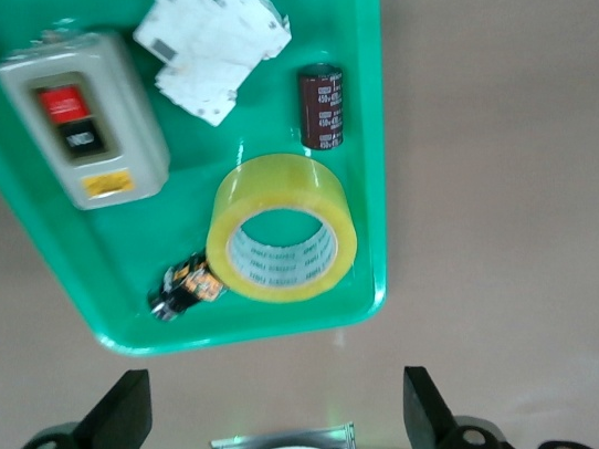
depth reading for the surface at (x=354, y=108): 285 mm
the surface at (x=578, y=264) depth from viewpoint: 424 mm
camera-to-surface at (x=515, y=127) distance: 324 mm
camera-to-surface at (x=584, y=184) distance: 362 mm
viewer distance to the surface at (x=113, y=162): 259 mm
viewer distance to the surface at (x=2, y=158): 275 mm
